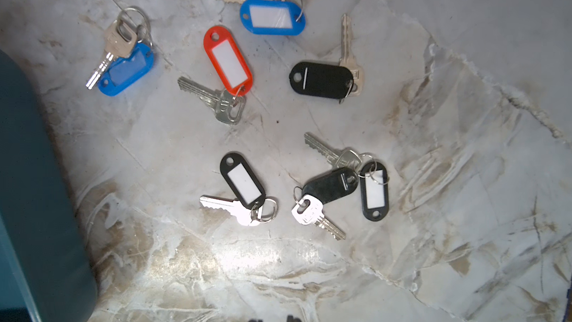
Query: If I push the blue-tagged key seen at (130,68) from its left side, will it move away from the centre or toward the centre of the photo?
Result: toward the centre
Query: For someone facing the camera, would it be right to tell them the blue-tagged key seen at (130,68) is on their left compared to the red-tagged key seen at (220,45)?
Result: no
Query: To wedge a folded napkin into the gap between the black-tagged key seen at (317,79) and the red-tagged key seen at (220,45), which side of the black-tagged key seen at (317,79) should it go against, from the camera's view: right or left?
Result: left
